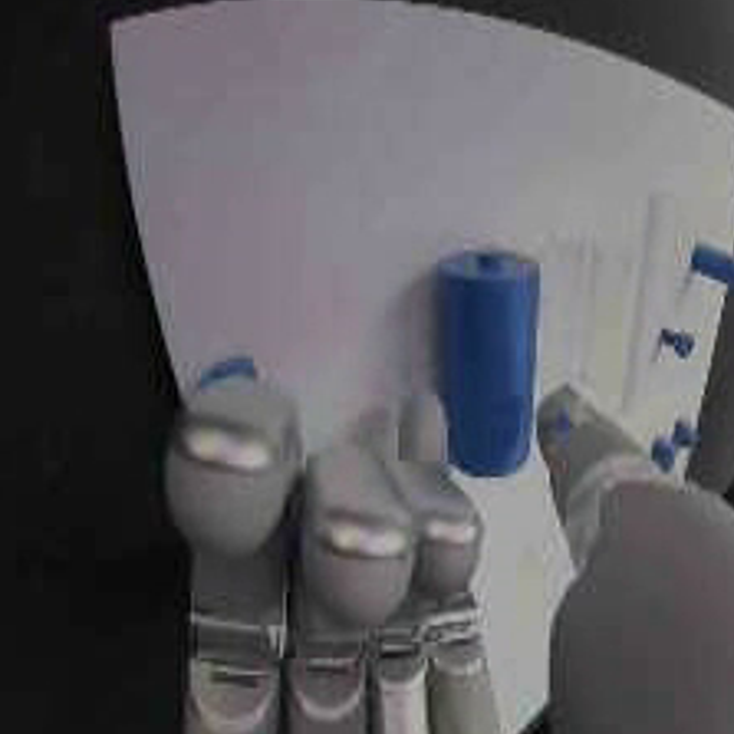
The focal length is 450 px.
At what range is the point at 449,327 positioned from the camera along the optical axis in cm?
14.0

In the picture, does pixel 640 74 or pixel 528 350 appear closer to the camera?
pixel 528 350

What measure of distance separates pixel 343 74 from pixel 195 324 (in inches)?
2.55

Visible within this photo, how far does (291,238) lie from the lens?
125 mm

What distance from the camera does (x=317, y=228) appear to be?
0.128m

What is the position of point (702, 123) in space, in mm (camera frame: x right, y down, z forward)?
(184, -133, 208)

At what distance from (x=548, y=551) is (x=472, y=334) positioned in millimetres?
150

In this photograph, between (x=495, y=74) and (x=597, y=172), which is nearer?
(x=495, y=74)

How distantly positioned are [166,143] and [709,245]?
12.18 inches

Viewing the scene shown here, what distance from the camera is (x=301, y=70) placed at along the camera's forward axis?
11.4cm

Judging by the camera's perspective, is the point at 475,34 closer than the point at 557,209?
Yes

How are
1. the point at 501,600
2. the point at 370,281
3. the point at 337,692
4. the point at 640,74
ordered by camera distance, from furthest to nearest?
the point at 501,600
the point at 640,74
the point at 370,281
the point at 337,692

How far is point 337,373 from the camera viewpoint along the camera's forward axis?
0.142m

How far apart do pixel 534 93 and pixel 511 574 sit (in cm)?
18.3

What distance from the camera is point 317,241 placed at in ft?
0.422

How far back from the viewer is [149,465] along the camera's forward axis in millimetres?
121

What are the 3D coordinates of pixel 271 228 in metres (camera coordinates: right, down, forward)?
(-0.026, -0.030, 0.122)

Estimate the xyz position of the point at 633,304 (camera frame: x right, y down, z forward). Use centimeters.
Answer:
(14.2, -3.5, 21.5)

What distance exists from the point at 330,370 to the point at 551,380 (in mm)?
108

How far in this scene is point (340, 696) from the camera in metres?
0.084

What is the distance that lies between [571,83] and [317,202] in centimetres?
10.9

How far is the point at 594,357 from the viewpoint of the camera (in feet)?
0.683

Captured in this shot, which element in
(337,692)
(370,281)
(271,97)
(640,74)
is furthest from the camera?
(640,74)
